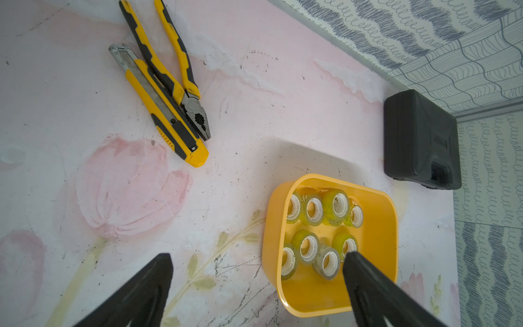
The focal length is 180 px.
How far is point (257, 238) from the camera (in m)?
0.27
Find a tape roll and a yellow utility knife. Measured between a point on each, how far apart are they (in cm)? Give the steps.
Tape roll: pixel (306, 242), depth: about 30.8 cm
Yellow utility knife: pixel (177, 131), depth: about 22.0 cm
Difference across the image: about 24.0 cm
Depth difference = 30.8 - 22.0 = 8.8 cm
Distance = sqrt(difference across the image^2 + depth difference^2) = sqrt(24.0^2 + 8.8^2) = 25.6 cm
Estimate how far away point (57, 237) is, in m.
0.18
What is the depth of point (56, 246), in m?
0.18
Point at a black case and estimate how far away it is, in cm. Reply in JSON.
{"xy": [422, 154], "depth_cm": 39.2}
